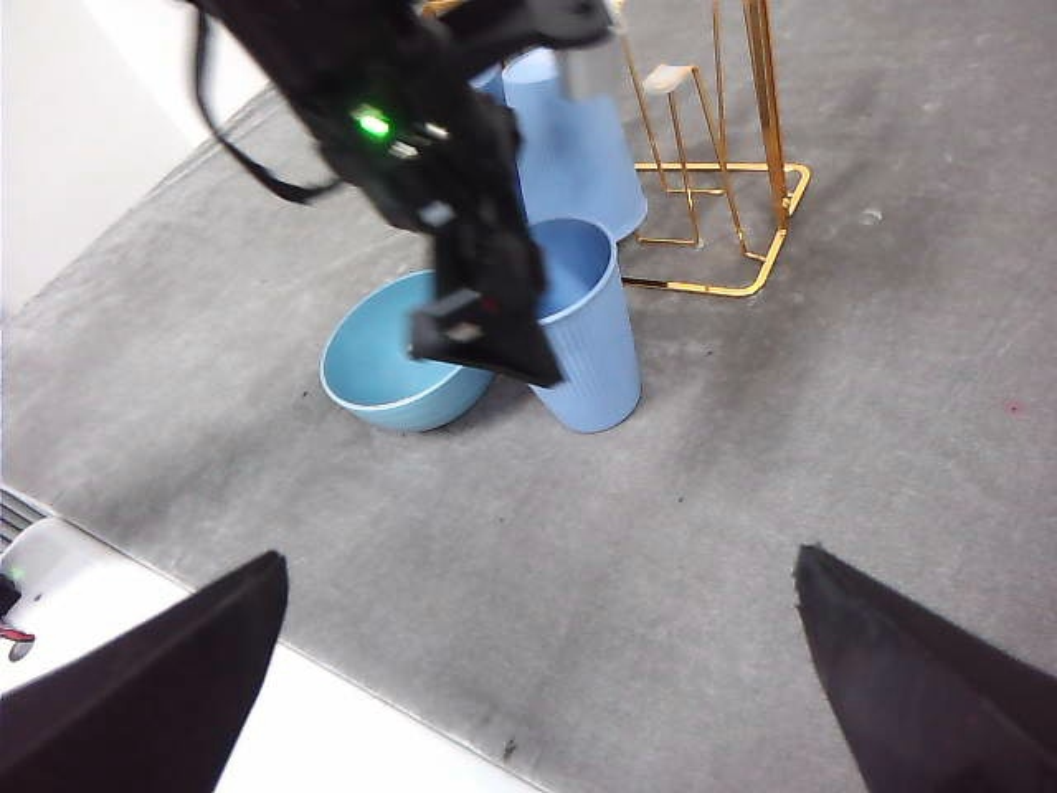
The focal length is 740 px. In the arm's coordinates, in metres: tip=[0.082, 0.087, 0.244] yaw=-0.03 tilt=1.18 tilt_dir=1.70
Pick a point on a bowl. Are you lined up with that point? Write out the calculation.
Bowl: at (388, 372)
Going straight down, the gripper lands: below the picture
Gap right in the picture ≈ -0.189 m
Gap up in the picture ≈ 0.306 m
Picture right, in the arm's axes = (cos(yaw), sin(yaw)) = (cos(-0.03), sin(-0.03)) = (1.000, -0.030)
Picture up, in the arm's axes = (-sin(yaw), cos(yaw)) = (0.030, 1.000)
Move = gap right × picture right + gap up × picture up = -0.189 × (1.000, -0.030) + 0.306 × (0.030, 1.000) = (-0.180, 0.312) m
Goal = tip + move = (0.082, 0.087) + (-0.180, 0.312) = (-0.098, 0.399) m
Distance to move = √((-0.180)² + 0.312²) = 0.360 m
Lined up (within 0.02 m)? 0.360 ≥ 0.02, so no
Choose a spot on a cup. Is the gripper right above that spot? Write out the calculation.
Cup: at (595, 354)
Going straight down, the gripper lands: below the picture
Gap right in the picture ≈ -0.031 m
Gap up in the picture ≈ 0.222 m
Picture right, in the arm's axes = (cos(yaw), sin(yaw)) = (cos(-0.03), sin(-0.03)) = (1.000, -0.030)
Picture up, in the arm's axes = (-sin(yaw), cos(yaw)) = (0.030, 1.000)
Move = gap right × picture right + gap up × picture up = -0.031 × (1.000, -0.030) + 0.222 × (0.030, 1.000) = (-0.024, 0.223) m
Goal = tip + move = (0.082, 0.087) + (-0.024, 0.223) = (0.058, 0.310) m
Distance to move = √((-0.024)² + 0.223²) = 0.224 m
Lined up (within 0.02 m)? 0.224 ≥ 0.02, so no
